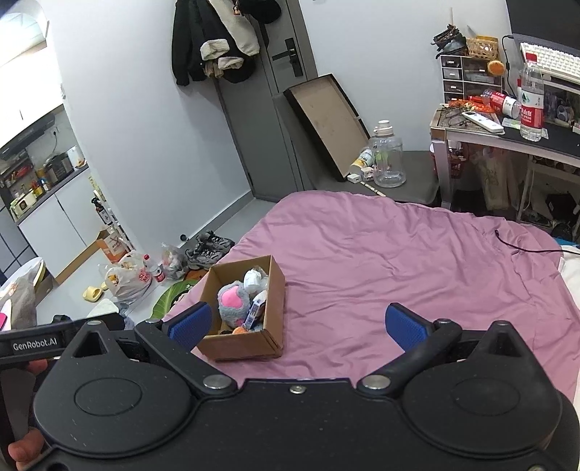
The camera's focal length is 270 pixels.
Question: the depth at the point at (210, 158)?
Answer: 67.1 in

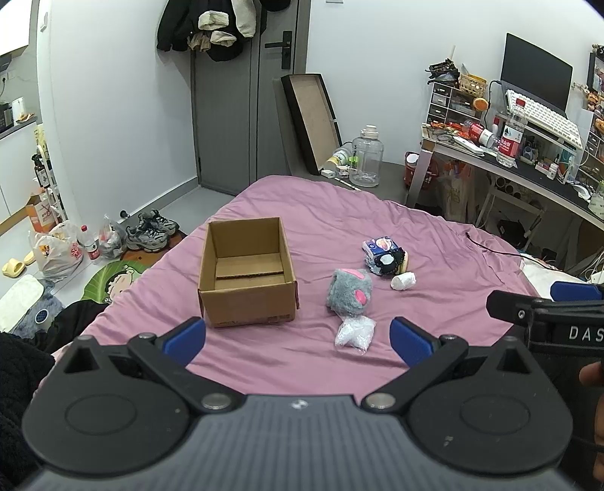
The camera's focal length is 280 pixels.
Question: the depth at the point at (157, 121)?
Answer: 54.6 in

